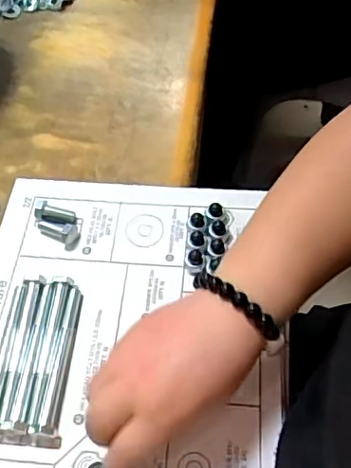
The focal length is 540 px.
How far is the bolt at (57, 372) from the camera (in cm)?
36.8
